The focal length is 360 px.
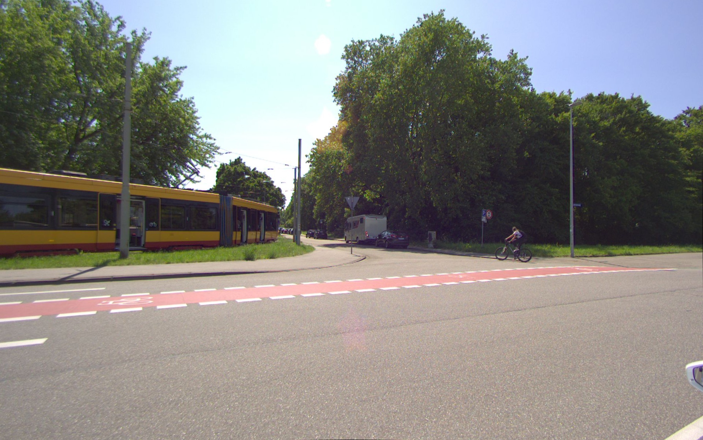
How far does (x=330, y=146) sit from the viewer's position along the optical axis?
35399mm

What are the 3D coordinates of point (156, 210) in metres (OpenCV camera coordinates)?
(-9.75, -0.58, 17.80)

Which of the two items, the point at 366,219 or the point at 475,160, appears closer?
the point at 475,160

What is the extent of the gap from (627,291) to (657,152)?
39077mm

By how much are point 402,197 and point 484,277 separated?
24.8 meters

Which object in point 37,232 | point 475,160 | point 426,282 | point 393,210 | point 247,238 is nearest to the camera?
point 426,282

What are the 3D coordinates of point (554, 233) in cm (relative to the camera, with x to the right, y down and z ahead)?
(1865, 93, 3348)

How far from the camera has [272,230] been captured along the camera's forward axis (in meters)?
32.3

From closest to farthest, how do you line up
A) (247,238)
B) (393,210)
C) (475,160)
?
(247,238), (475,160), (393,210)

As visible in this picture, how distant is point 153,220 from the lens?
1777 cm

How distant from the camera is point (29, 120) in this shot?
25.0 meters

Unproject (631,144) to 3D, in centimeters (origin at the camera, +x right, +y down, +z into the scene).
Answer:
(2810, -763, 3652)

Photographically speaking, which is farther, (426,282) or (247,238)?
(247,238)

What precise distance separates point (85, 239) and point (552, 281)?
57.8ft

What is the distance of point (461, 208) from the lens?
3385 centimetres

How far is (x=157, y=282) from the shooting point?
30.5 feet

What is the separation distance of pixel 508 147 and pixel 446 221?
846 centimetres

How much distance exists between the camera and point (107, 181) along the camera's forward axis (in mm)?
15941

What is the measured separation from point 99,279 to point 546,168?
34795 mm

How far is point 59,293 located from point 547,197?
117 feet

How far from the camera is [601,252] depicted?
867 inches

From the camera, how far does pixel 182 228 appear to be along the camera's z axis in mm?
19049

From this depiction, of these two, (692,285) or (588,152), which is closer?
(692,285)
